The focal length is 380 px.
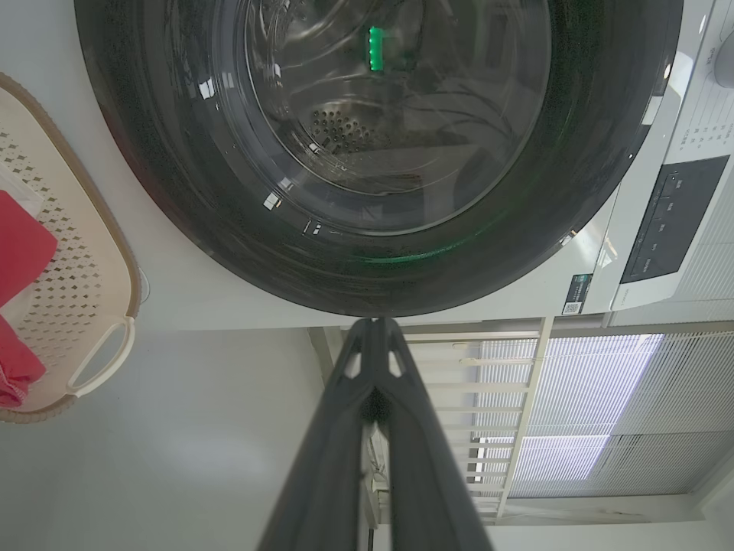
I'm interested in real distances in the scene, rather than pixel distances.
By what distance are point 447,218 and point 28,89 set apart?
0.44 meters

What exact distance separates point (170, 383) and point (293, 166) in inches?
22.17

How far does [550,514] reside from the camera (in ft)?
7.57

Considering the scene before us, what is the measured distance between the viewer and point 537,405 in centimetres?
195.1

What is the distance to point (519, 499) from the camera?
2411mm

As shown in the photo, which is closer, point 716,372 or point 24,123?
point 24,123

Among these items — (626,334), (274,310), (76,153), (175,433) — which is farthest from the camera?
(626,334)

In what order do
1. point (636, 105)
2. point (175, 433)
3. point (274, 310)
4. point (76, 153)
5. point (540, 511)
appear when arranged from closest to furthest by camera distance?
point (636, 105) < point (76, 153) < point (274, 310) < point (175, 433) < point (540, 511)

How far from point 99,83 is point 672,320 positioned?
200.7 centimetres

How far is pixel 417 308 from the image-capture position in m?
0.44

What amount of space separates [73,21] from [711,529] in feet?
10.93

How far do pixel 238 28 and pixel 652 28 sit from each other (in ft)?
1.14

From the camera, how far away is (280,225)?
1.336 feet

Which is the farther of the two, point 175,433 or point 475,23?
point 175,433

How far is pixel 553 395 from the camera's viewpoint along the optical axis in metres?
1.90

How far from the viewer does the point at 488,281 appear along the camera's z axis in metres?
0.41

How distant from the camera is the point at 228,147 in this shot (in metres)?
0.38

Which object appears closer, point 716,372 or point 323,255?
point 323,255

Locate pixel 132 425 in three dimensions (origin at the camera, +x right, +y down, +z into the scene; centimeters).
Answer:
(-39.6, 25.3, 63.4)

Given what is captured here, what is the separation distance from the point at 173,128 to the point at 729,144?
1.807 ft

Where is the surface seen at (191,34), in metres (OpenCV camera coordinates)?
(-0.147, -0.202, 0.304)

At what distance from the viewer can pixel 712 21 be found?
283 mm

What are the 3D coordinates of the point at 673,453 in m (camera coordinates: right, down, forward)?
(1.740, 1.014, 2.051)
